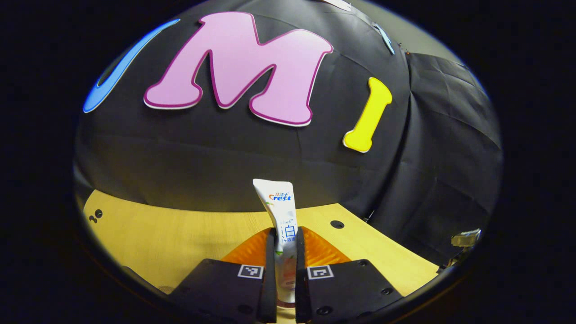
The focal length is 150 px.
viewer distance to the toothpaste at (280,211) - 12.1 centimetres.
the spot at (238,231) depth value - 35.5 centimetres.
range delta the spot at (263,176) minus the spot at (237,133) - 8.0 centimetres.
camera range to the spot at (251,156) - 32.4 centimetres.
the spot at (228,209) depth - 39.0 centimetres.
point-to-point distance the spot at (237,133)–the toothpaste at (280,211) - 22.9 centimetres.
